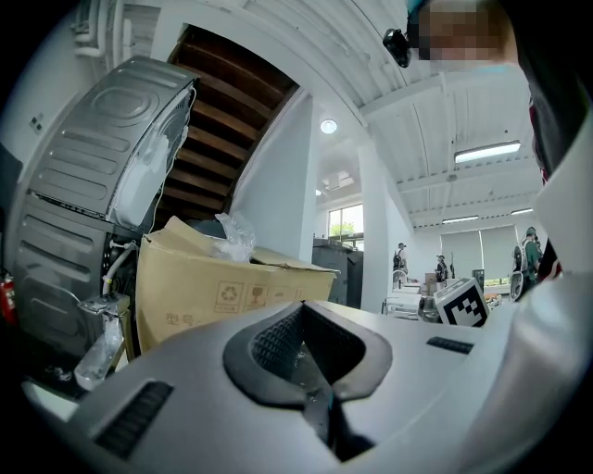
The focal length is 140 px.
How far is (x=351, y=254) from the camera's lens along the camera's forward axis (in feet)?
4.695

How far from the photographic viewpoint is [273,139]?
1.472m

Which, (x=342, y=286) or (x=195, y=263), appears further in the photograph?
(x=342, y=286)

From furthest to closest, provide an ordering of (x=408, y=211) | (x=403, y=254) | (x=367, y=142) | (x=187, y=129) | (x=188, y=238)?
(x=408, y=211) > (x=403, y=254) > (x=367, y=142) > (x=187, y=129) > (x=188, y=238)

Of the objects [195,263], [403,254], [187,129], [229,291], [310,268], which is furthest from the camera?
[403,254]

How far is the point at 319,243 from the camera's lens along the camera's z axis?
3.306 feet

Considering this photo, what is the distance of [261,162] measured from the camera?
5.048ft

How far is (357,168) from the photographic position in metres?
2.306

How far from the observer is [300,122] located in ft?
3.537

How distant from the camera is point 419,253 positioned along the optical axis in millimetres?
4663

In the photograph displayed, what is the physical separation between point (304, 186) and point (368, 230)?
882 millimetres

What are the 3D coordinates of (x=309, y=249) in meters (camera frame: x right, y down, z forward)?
(0.067, 0.078, 0.762)

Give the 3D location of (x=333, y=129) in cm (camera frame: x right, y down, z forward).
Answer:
(47.3, -142.6, 157.9)

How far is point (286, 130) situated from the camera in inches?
49.77

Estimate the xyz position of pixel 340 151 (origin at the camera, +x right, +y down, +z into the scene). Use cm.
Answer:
(68.9, -135.8, 200.5)

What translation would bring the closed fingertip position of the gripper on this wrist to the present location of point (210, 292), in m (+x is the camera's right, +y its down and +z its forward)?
(-0.176, 0.057, 0.125)

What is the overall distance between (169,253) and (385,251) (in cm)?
140.5

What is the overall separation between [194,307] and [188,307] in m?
0.011

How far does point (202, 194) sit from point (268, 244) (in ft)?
4.931

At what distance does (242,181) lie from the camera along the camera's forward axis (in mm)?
1915

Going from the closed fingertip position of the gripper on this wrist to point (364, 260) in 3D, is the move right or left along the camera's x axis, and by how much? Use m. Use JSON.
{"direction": "right", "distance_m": 0.647}

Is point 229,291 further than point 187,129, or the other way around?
point 187,129

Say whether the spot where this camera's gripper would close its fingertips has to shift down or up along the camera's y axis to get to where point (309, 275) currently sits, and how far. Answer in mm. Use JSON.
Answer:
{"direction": "down", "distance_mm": 62}

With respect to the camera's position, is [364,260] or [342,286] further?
[364,260]

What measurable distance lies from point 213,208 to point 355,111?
2.172m

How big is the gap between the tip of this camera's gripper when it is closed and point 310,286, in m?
0.303

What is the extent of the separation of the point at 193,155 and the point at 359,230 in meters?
3.118
